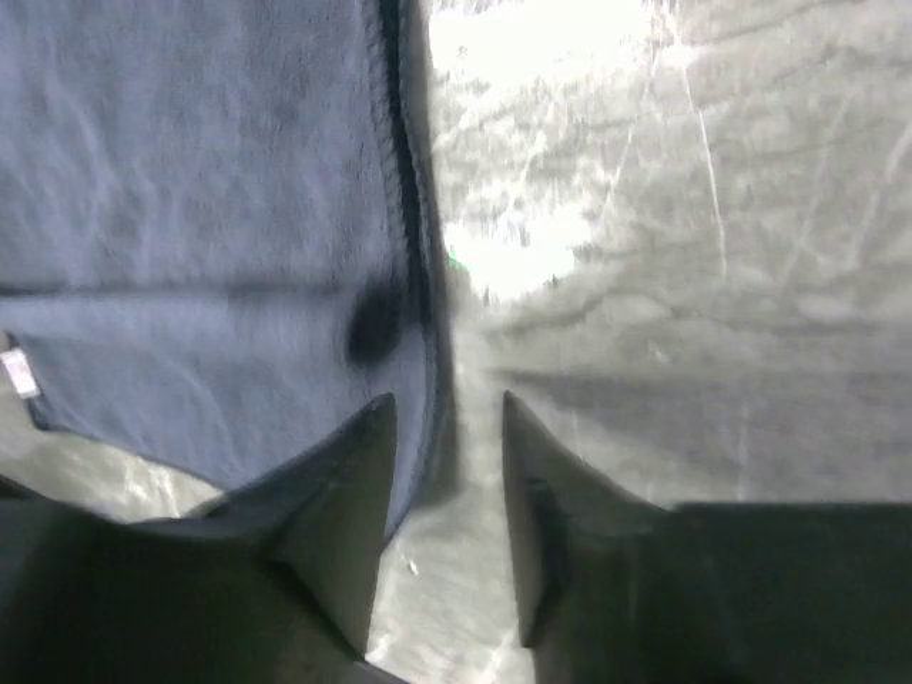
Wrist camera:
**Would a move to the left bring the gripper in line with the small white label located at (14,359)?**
yes

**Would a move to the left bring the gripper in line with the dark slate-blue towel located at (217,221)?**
yes

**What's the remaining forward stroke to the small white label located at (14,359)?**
10.7 centimetres

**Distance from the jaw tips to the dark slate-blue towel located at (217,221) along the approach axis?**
7.2 centimetres

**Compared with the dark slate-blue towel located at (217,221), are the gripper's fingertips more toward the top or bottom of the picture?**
bottom

